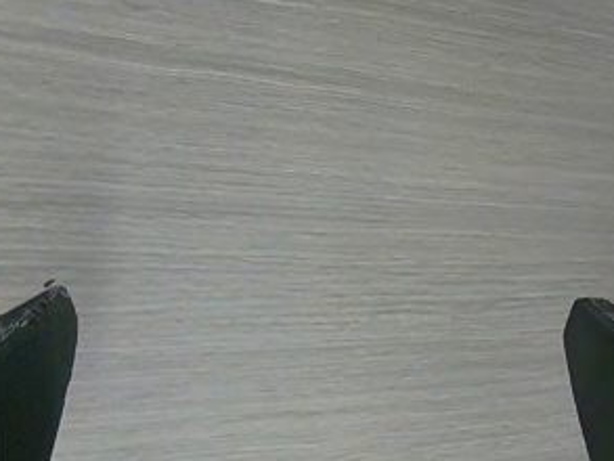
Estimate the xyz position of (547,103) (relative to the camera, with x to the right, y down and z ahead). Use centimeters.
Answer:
(13.5, -7.1, 45.2)

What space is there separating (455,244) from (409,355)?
0.062m

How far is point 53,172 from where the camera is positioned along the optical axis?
32.7cm

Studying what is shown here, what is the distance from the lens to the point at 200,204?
35.6cm

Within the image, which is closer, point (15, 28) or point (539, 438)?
point (15, 28)

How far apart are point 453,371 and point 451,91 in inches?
5.65

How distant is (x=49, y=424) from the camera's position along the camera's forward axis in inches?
5.36

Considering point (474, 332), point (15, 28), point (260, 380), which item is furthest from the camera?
point (474, 332)

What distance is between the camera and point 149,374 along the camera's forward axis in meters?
0.345

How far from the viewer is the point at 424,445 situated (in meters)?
0.408

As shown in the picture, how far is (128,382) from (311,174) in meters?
0.122

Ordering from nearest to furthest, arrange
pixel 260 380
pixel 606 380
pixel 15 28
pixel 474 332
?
pixel 606 380 → pixel 15 28 → pixel 260 380 → pixel 474 332

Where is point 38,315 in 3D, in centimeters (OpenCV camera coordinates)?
(-4.2, 1.3, 13.2)

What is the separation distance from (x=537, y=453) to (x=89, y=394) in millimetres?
244

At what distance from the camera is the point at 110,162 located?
1.107ft

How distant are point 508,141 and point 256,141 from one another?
14.8 centimetres

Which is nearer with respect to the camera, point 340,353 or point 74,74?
point 74,74

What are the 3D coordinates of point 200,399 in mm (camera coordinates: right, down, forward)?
(-45, 71, 355)

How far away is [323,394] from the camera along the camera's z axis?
382mm

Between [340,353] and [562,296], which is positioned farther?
[562,296]

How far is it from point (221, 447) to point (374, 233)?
0.121 meters

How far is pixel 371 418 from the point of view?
15.50 inches

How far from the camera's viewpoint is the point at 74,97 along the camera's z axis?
33.2 cm
